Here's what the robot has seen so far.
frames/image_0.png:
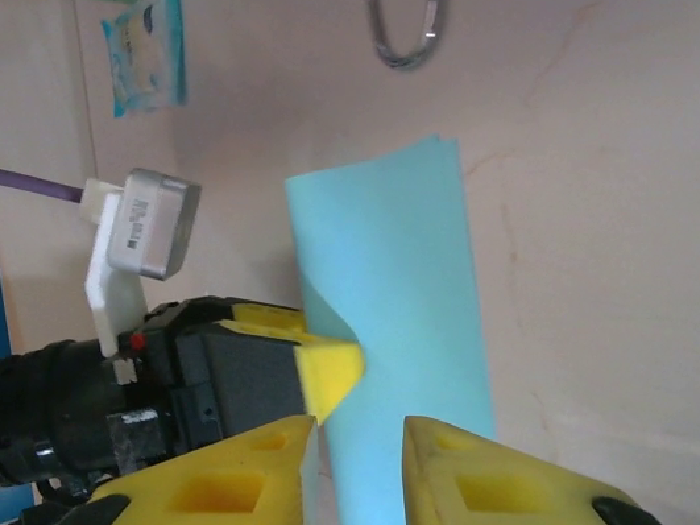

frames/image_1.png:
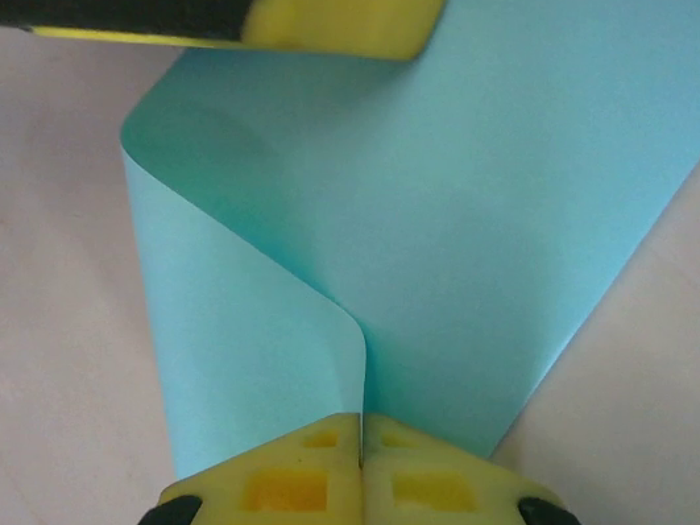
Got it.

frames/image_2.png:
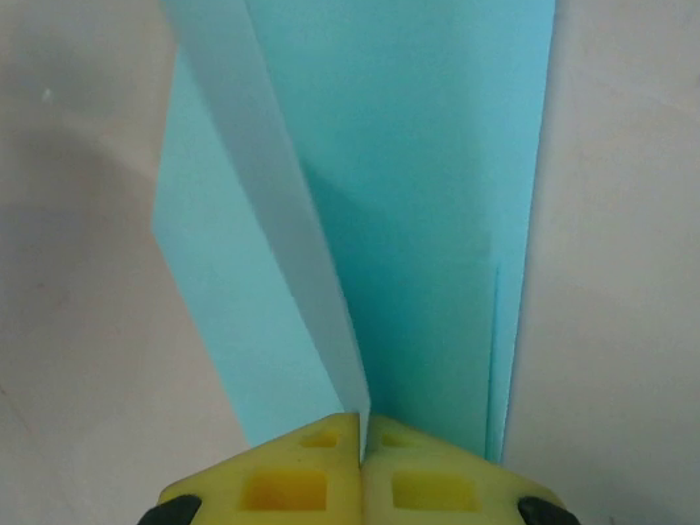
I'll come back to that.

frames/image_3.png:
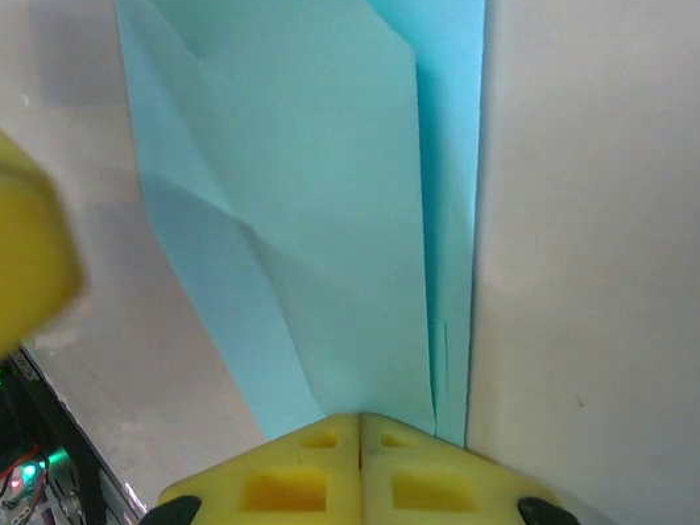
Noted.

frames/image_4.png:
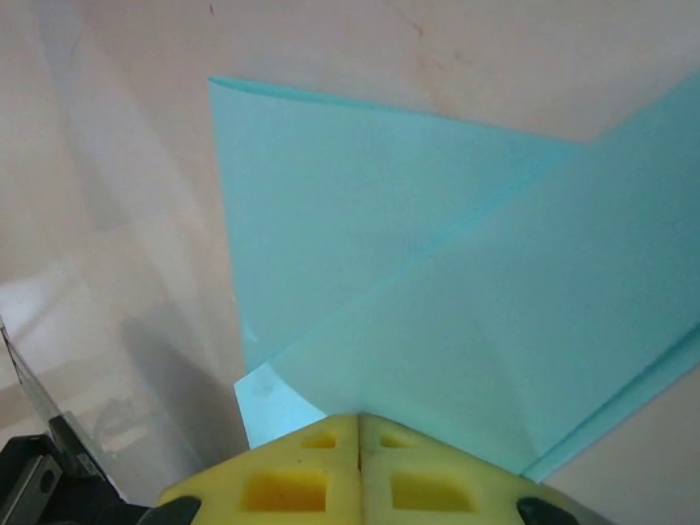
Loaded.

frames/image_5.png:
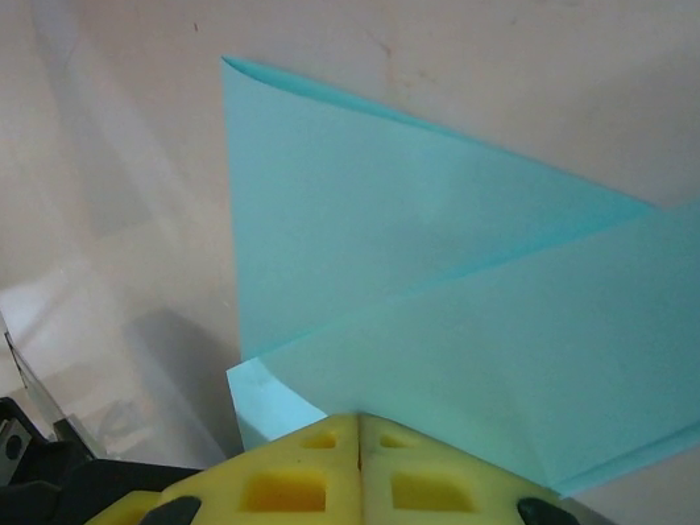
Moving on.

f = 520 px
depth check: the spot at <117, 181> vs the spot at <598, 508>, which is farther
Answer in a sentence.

Looking at the spot at <117, 181> and the spot at <598, 508>, the one further back is the spot at <117, 181>.

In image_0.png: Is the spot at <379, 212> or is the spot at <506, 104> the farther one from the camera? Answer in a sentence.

Comparing how far the spot at <379, 212> and the spot at <506, 104> are from the camera, the farther is the spot at <379, 212>.

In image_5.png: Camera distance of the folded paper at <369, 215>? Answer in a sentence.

From the lens, the folded paper at <369, 215> is about 76 millimetres away.

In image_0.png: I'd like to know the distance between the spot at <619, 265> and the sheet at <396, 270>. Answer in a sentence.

The direct distance between the spot at <619, 265> and the sheet at <396, 270> works out to 98 millimetres.

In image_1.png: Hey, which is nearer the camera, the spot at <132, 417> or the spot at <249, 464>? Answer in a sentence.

The spot at <132, 417> and the spot at <249, 464> differ in depth, and the closer of them is the spot at <249, 464>.

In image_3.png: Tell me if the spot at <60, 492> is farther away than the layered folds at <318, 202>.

Yes.

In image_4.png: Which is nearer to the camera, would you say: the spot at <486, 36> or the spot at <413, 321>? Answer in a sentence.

Comparing the spot at <486, 36> with the spot at <413, 321>, the nearer to the camera is the spot at <486, 36>.

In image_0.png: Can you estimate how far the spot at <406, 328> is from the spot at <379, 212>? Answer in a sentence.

As the crow flies, the spot at <379, 212> to the spot at <406, 328> is 52 millimetres.

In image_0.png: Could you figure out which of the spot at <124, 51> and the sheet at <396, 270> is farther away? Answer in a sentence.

Depth comparison of the spot at <124, 51> and the sheet at <396, 270>: the farther is the spot at <124, 51>.

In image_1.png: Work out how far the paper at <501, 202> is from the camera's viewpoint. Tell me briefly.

The paper at <501, 202> sits 85 millimetres from the camera.

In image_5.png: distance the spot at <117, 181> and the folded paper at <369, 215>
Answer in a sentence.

In the real scene, the spot at <117, 181> and the folded paper at <369, 215> are separated by 105 millimetres, point to point.

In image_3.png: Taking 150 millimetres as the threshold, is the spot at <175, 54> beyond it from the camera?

No.

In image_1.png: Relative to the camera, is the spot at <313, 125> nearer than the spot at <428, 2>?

No.

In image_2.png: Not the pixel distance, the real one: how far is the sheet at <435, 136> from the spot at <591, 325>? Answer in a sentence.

In the real scene, the sheet at <435, 136> and the spot at <591, 325> are separated by 39 millimetres, point to point.

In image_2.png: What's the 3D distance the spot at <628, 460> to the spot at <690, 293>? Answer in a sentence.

The vector from the spot at <628, 460> to the spot at <690, 293> has a length of 25 millimetres.

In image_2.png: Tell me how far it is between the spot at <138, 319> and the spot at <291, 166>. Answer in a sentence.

Measured point to point, the spot at <138, 319> and the spot at <291, 166> are 69 millimetres apart.

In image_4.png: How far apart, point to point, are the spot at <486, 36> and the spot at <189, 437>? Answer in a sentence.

The spot at <189, 437> lies at a distance from the spot at <486, 36> of about 167 millimetres.

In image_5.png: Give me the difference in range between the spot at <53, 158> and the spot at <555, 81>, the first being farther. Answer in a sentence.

Compared with the spot at <555, 81>, the spot at <53, 158> is farther from the lens by 145 millimetres.

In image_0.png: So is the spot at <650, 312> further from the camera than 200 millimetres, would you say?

No.

